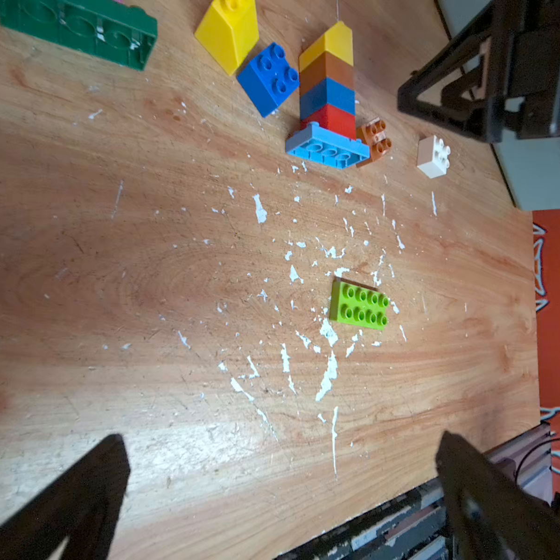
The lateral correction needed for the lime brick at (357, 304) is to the right.
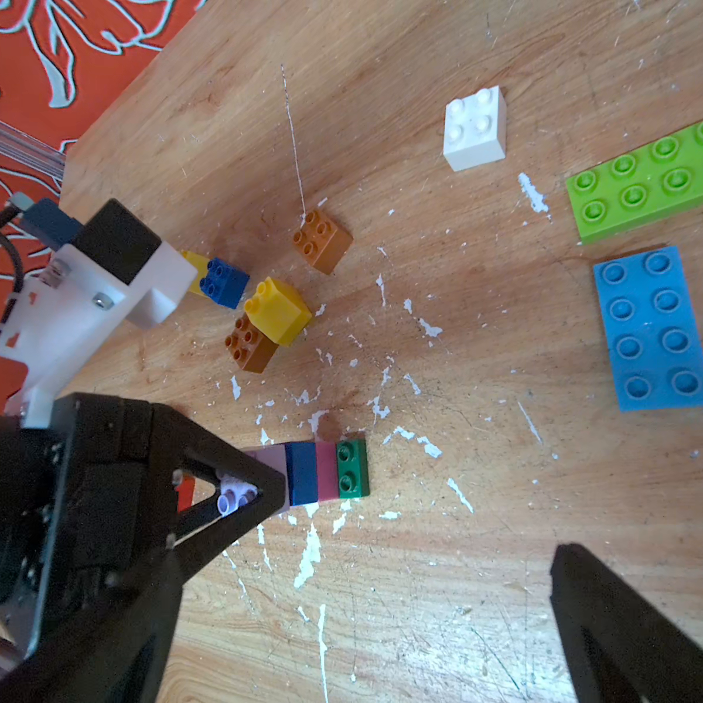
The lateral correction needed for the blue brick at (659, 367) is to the right.
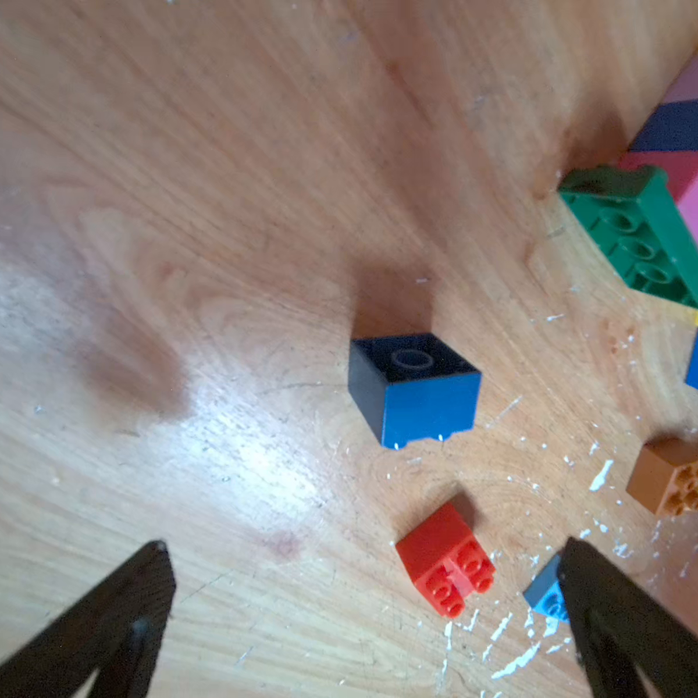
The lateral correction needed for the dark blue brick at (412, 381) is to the right.
